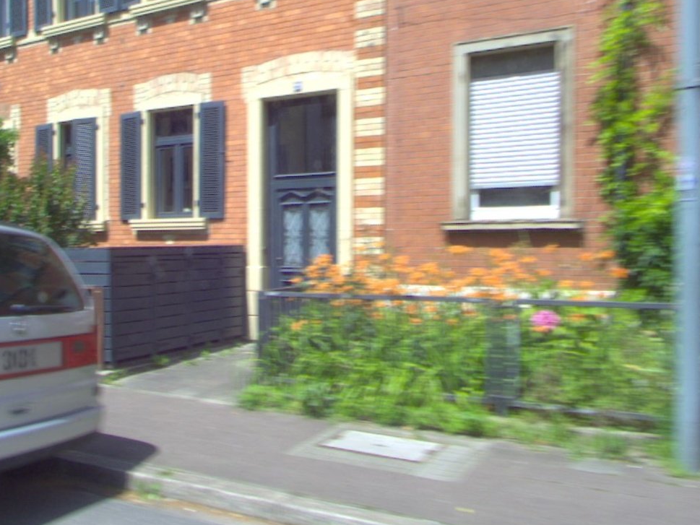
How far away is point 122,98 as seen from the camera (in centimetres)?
1089

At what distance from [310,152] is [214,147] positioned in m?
1.66

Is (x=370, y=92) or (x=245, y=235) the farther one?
(x=245, y=235)

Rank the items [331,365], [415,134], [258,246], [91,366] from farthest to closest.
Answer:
[258,246] > [415,134] > [331,365] > [91,366]

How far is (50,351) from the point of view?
4.03m

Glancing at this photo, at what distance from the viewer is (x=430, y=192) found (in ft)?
28.7

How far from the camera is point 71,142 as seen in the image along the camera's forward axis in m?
11.7

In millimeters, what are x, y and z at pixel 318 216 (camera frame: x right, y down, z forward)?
(-440, -601, 9603)

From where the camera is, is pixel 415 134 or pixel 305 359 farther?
pixel 415 134

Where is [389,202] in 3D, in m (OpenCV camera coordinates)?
(0.46, -0.72, 8.96)

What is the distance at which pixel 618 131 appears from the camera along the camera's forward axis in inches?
303

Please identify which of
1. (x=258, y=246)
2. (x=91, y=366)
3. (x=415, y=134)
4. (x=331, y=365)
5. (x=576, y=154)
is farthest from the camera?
(x=258, y=246)

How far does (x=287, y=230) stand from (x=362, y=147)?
5.24 ft

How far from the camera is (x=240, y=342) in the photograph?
31.9 ft

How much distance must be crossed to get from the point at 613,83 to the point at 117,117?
23.5ft

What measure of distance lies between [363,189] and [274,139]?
1.62m

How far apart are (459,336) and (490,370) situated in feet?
2.05

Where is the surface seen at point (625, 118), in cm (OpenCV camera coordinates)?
(276, -142, 762)

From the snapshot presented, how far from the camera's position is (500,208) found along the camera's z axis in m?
8.83

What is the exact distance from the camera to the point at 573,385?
235 inches

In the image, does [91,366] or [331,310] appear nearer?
[91,366]

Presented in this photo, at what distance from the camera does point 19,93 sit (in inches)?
470

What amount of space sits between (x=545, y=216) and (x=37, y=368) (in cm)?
602
